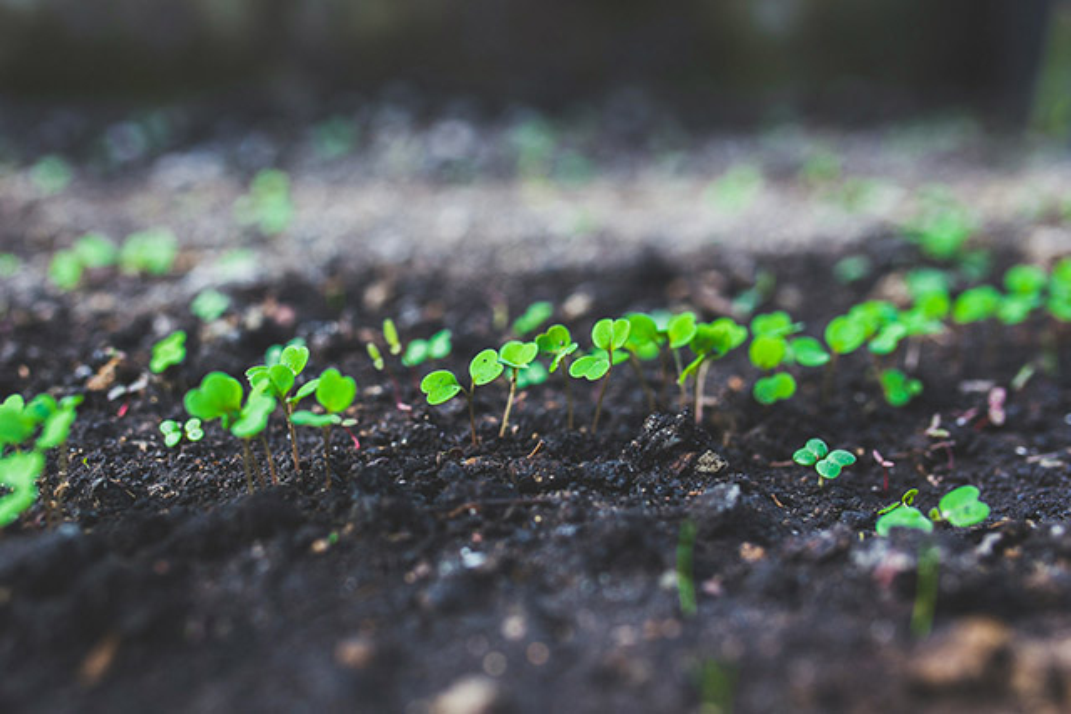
Judging from the image, the green shoot at (333,407) is about 3.1 cm long.
The span of the green shoot at (333,407) from edge to edge is 1.7 cm.
A ruler laid along the thin stem at (293,438) would read about 2.0 cm.
From the viewpoint of this photo, the thin stem at (293,438) is 27.7 cm away.
The distance from the camera to the green shoot at (333,407) is 26.7 cm.
